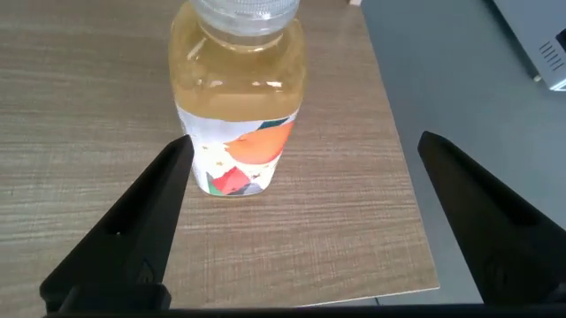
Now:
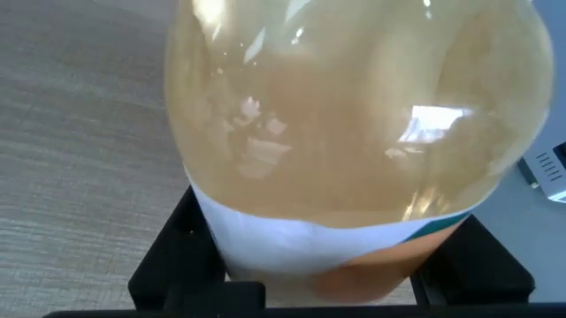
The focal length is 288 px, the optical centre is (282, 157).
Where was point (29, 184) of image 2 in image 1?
[62, 97]
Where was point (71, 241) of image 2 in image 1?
[98, 127]
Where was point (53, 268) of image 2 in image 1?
[93, 142]
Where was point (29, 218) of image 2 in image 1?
[69, 116]
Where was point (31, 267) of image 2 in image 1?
[80, 142]
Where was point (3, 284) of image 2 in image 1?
[67, 151]
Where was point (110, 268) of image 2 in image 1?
[126, 139]
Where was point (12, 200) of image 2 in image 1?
[56, 107]
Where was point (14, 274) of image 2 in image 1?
[72, 146]
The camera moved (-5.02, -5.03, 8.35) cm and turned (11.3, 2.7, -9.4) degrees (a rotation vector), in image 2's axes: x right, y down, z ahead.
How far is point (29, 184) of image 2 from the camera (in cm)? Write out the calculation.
Same point in image 1: (62, 97)
Lens distortion: small
Corrected for the turn = (62, 97) rotated by (-11.3, -2.7, 9.4) degrees = (56, 117)
Disparity in y = 117 - 184 = -67 px
Pixels from centre = 117 - 157 = -40 px
Depth = (focal length * move down - pixels from centre * move ahead) / disparity = (288 * (-5.03) - (-40) * 8.35) / (-67) = (-1448.64 - (-334)) / (-67) = -1114.64 / (-67) = 16.6 cm
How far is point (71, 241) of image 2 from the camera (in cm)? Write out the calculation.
Same point in image 1: (98, 127)
Lens distortion: small
Corrected for the turn = (98, 127) rotated by (-11.3, -2.7, 9.4) degrees = (84, 152)
Disparity in y = 152 - 241 = -89 px
Pixels from centre = 152 - 157 = -5 px
Depth = (focal length * move down - pixels from centre * move ahead) / disparity = (288 * (-5.03) - (-5) * 8.35) / (-89) = (-1448.64 - (-41.75)) / (-89) = -1406.89 / (-89) = 15.8 cm
